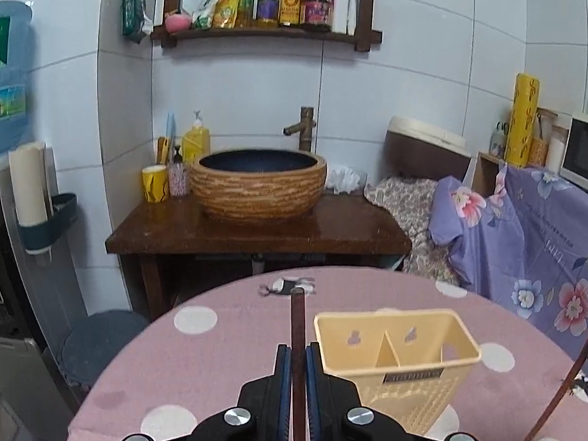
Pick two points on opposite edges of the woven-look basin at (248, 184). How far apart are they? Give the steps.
Real size ≈ 34.4 cm
Opposite edges: (190, 185), (323, 185)
Size in pixels = 323 − 190 = 133 px
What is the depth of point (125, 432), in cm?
31.2
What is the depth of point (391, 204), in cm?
101.7
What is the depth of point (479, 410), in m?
0.362
